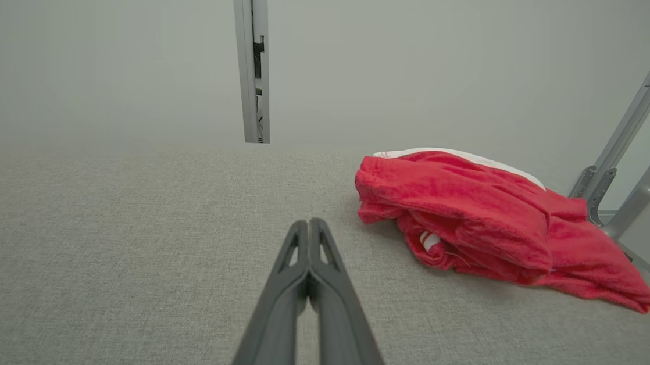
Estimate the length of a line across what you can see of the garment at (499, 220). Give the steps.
True size ≈ 25.4 cm
Edges: (356, 189), (619, 246)
Size in pixels = √((619 − 356)² + (246 − 189)²) = 269 px
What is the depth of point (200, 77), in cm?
69.3
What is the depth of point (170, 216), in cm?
27.7
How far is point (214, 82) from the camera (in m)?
0.70
